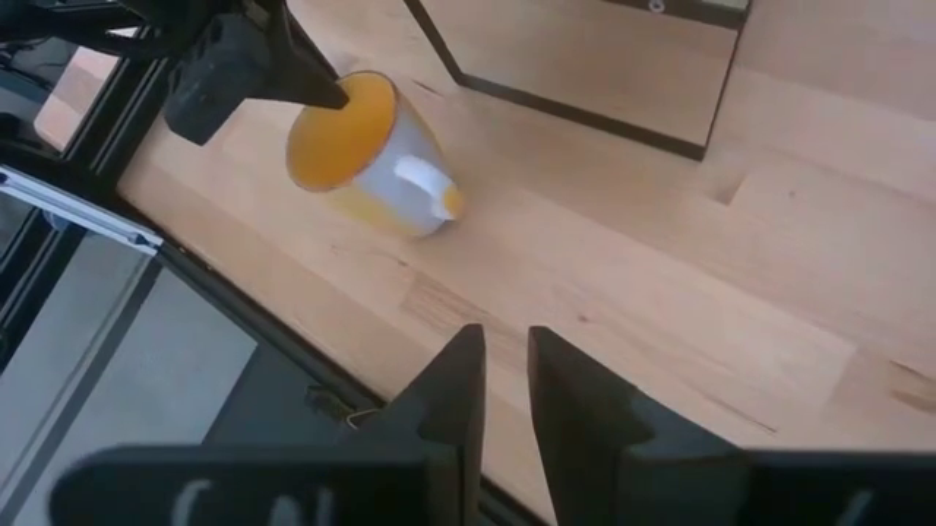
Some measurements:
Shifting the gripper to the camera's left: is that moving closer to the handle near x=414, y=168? yes
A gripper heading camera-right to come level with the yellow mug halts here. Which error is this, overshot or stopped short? overshot
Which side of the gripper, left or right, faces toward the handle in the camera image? left
